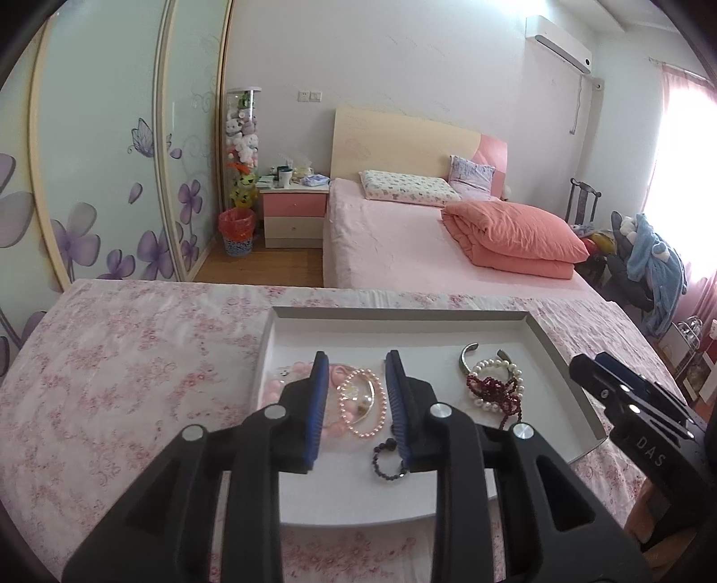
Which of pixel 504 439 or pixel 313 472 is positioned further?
pixel 313 472

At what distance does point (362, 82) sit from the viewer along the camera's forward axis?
62.94 inches

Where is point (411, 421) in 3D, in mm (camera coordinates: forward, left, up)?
(76, -16, -39)

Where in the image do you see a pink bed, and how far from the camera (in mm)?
(403,233), 1309 mm

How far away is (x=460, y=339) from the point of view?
30.8 centimetres

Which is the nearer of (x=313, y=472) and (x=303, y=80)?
(x=313, y=472)

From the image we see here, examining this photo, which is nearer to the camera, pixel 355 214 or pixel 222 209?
pixel 355 214

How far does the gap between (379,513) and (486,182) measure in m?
2.325

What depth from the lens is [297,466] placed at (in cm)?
6.4

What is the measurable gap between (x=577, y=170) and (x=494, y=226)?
2.386 m

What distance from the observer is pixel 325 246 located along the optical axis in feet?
5.014

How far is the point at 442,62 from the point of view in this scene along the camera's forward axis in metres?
1.508

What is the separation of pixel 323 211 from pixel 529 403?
176.5 centimetres

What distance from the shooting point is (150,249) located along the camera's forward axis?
1071 mm

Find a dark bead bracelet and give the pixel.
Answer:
(390, 462)

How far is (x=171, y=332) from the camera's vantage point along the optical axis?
26.6 centimetres

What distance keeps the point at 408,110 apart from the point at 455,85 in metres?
0.479

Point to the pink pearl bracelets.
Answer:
[360, 403]

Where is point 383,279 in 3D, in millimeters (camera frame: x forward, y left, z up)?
(975, -93, 46)

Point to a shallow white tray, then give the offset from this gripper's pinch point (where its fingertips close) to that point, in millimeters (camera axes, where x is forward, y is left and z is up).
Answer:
[403,314], offset (169, -51, 11)

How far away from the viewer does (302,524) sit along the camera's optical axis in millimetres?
118

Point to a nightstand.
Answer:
(293,211)
